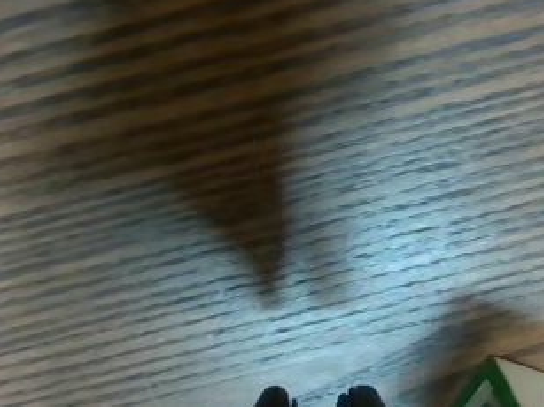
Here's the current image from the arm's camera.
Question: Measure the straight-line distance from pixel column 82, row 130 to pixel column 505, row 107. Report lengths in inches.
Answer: 2.7 inches

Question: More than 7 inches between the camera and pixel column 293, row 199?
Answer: No.

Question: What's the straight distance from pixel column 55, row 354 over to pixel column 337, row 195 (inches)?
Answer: Around 2.5 inches, point to point.

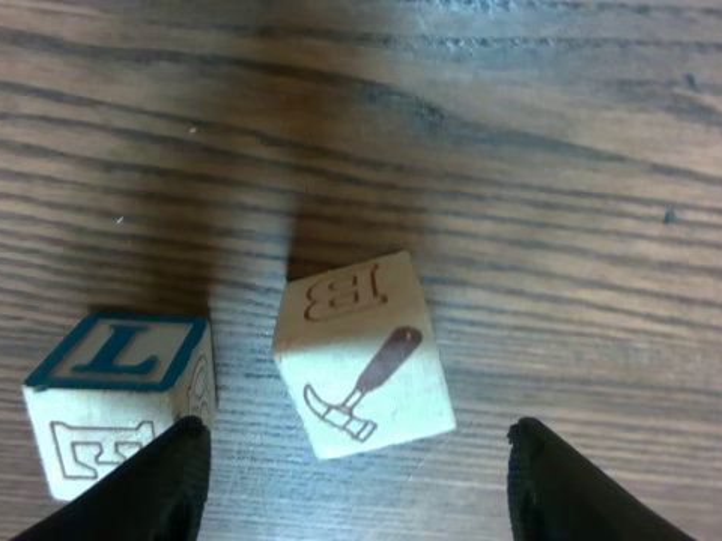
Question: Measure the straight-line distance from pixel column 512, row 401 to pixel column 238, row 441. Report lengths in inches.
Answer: 3.0 inches

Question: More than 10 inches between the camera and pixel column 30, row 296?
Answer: No.

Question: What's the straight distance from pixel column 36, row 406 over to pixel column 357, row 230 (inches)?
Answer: Around 2.9 inches, point to point.

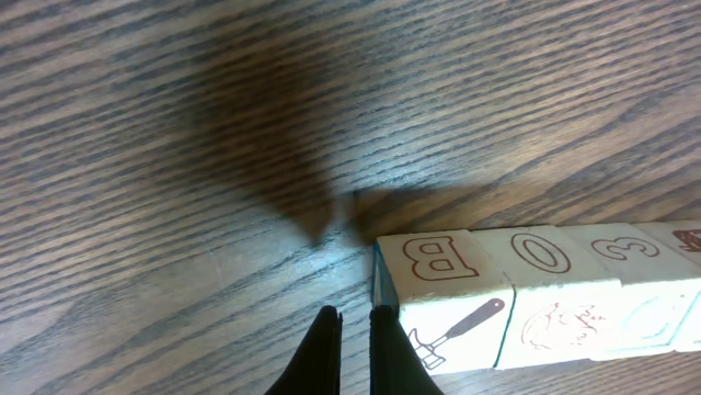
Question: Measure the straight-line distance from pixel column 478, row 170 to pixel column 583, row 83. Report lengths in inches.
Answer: 1.4 inches

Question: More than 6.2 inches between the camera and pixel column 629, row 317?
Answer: No.

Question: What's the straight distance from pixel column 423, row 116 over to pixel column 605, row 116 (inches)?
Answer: Around 2.2 inches, point to point.

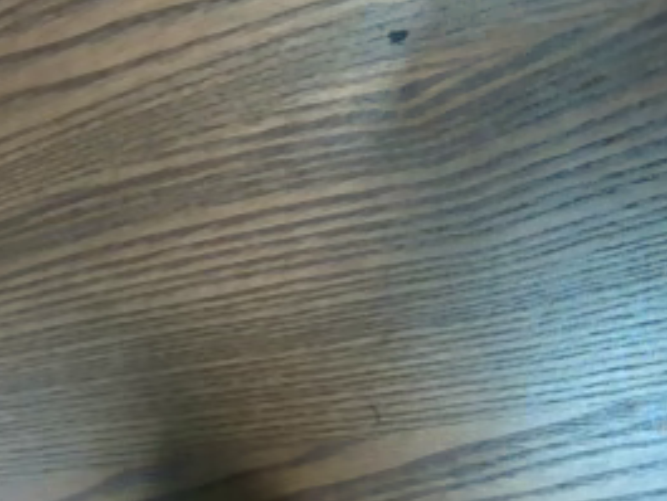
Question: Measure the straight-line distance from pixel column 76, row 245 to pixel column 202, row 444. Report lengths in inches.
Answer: 2.8 inches

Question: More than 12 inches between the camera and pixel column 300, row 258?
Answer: No.

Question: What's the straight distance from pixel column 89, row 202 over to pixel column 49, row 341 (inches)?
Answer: Around 2.2 inches, point to point.

